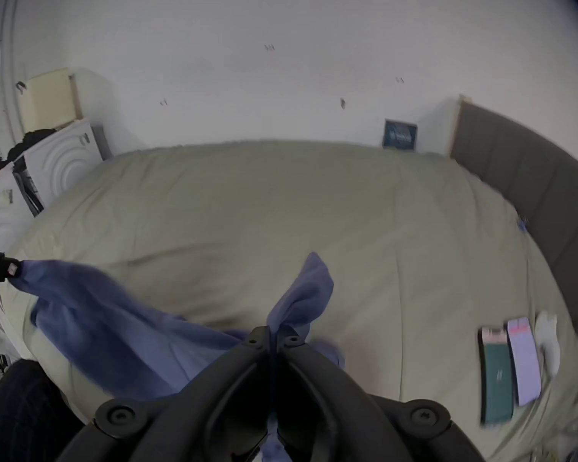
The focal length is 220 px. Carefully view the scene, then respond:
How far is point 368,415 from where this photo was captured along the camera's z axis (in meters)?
0.042

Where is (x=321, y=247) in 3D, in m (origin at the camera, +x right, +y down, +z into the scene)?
(0.060, 0.030, 0.396)

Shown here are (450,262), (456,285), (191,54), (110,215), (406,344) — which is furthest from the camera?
(191,54)

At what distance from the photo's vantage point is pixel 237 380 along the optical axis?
6.1cm

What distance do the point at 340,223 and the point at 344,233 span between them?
0.029 meters

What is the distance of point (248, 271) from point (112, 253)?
0.331 m

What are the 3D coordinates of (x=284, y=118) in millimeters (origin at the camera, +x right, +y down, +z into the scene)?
(-17, -562, 993)

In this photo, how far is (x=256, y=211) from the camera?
0.486 metres

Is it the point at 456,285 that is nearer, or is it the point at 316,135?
the point at 456,285

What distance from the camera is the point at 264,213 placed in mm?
480

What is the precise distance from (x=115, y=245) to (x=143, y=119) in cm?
109.1

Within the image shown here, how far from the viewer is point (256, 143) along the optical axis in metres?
0.931

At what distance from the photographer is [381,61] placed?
0.742m

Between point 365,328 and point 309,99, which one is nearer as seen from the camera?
point 365,328

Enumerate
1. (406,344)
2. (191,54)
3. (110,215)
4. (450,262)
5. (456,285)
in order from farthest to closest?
(191,54)
(110,215)
(450,262)
(456,285)
(406,344)

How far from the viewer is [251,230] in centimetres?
43.6

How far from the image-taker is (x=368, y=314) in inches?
11.36

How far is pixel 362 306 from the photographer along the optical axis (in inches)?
11.83

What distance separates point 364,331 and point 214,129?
117.0 centimetres

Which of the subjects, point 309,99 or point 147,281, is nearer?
point 147,281

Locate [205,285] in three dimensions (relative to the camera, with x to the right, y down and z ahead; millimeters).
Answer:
(-135, 89, 329)

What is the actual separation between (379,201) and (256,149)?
0.569 metres

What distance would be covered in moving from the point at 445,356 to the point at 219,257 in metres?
0.408
